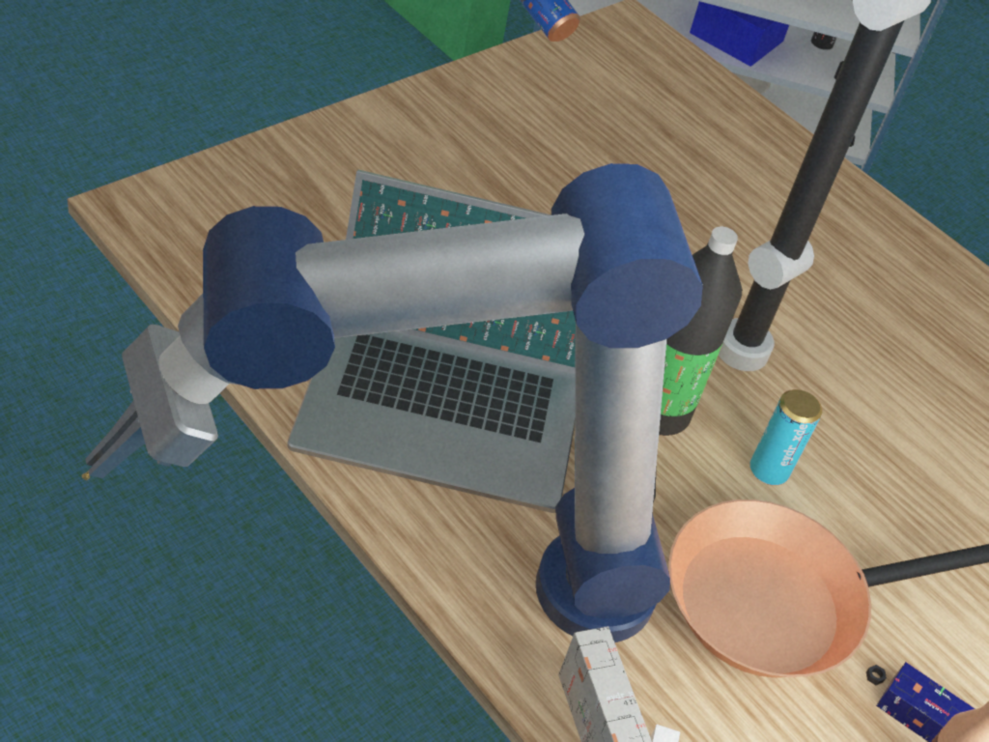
What's the z-distance of the spot at x=544, y=377 from the camera? -> 1.73 meters.
Distance of the nut @ x=878, y=671 relative to the spot at x=544, y=377? -> 0.55 meters.
Tell me how far into the scene the can @ x=785, y=437 sits, measured from the camera. -> 1.61 meters.
